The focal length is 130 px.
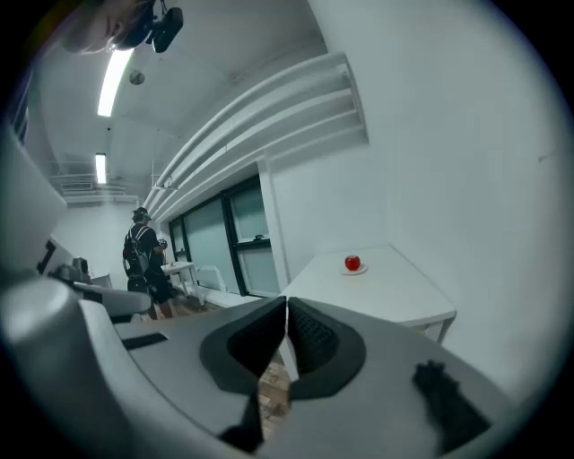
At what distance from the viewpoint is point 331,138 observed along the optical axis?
104.2 centimetres

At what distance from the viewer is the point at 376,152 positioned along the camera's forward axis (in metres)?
0.817

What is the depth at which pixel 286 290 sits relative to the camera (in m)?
0.614

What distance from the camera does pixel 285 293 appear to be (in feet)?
1.909

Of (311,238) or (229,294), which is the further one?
(229,294)

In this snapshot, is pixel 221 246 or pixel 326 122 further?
pixel 221 246

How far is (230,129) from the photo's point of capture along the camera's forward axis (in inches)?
42.00

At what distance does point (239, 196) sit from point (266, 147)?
859 millimetres

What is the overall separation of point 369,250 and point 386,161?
2.042 feet

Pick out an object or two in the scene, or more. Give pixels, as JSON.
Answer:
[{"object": "person", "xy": [143, 249]}]

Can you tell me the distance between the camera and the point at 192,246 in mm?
2523

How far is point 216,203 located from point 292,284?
201.2 centimetres

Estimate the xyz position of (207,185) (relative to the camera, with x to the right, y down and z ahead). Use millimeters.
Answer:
(-1160, -621, 1702)

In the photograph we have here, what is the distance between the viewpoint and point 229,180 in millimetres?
1648

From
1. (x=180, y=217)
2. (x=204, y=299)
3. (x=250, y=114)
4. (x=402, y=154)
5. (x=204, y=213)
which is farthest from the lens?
(x=180, y=217)

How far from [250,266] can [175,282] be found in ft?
8.745

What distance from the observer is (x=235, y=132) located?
1089mm

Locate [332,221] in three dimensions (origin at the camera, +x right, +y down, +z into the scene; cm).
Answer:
(35.7, -5.8, 109.6)
